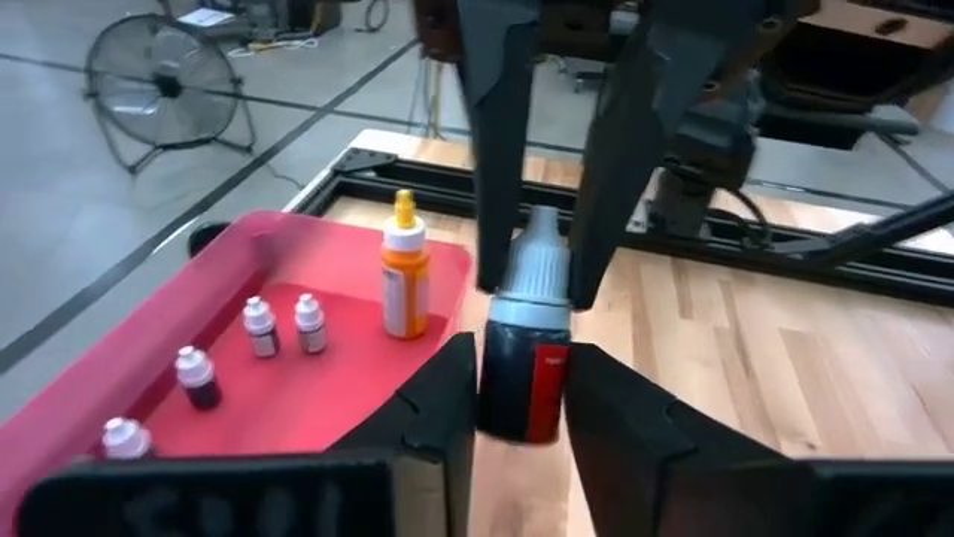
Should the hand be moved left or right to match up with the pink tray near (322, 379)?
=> left
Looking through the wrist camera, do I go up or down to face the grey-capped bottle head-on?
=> up
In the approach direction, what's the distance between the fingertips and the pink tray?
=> 19.9 cm
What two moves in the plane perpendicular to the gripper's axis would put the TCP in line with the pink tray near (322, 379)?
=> 12.3 cm to the left, 13.3 cm down
